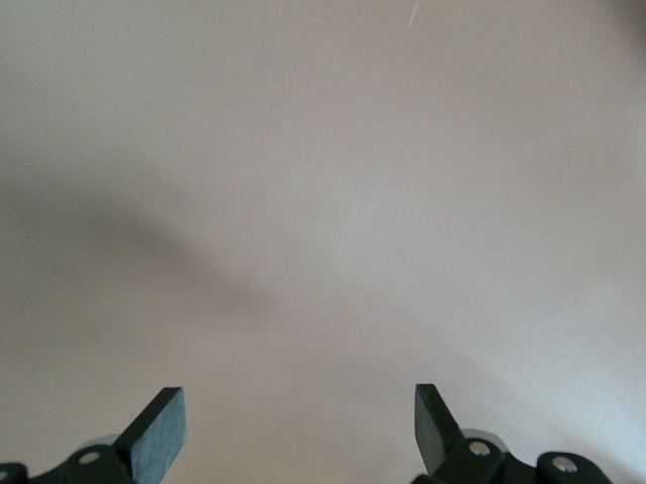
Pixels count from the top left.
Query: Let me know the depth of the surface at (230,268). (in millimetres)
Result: It's 322mm away.
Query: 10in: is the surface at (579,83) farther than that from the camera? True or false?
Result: True.
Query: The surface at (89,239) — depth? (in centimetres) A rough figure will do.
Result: Looks like 29cm.
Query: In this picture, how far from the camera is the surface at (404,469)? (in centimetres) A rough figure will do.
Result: Approximately 39cm.
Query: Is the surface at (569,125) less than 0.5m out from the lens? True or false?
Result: True.
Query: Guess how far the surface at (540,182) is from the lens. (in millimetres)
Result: Its depth is about 380mm.
